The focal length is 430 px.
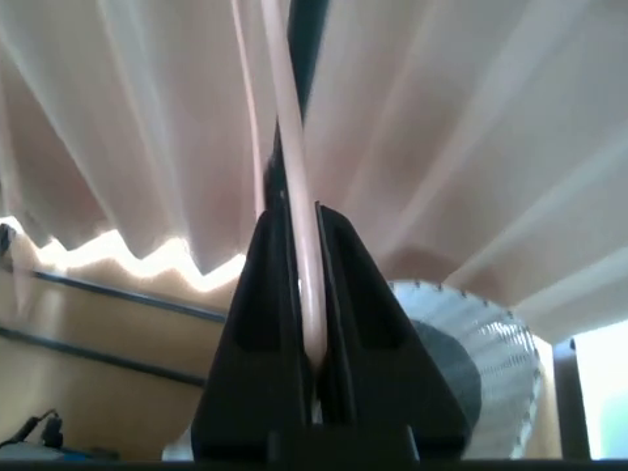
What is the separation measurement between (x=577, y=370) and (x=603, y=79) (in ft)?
2.638

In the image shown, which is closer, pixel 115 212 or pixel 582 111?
pixel 582 111

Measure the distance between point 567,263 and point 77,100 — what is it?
0.910 meters

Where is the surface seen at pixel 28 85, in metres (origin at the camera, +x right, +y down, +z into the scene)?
(-0.356, -0.188, 0.494)

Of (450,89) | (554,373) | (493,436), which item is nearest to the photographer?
(450,89)

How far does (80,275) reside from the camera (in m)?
0.971

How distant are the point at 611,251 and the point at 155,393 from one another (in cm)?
95.4

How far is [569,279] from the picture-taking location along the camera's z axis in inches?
35.89

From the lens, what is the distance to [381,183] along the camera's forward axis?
72.8 centimetres

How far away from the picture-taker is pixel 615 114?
0.584m

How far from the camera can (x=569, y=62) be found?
1.651 feet

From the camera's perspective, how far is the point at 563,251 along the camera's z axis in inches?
33.41

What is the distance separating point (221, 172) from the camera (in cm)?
67.3

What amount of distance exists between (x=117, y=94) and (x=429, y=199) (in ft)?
1.758

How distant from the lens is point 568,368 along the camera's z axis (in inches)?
43.13

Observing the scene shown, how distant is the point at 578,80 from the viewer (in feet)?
1.733

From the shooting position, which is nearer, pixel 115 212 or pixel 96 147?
pixel 96 147

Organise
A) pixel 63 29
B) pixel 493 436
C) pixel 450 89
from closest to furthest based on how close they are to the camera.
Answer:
pixel 63 29, pixel 450 89, pixel 493 436

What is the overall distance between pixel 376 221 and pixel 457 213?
0.149m

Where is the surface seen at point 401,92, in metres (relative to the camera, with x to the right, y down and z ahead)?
(0.106, -0.176, 0.536)

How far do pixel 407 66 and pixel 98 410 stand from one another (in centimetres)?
89.6

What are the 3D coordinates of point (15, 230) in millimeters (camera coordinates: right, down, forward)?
(-737, -11, 974)
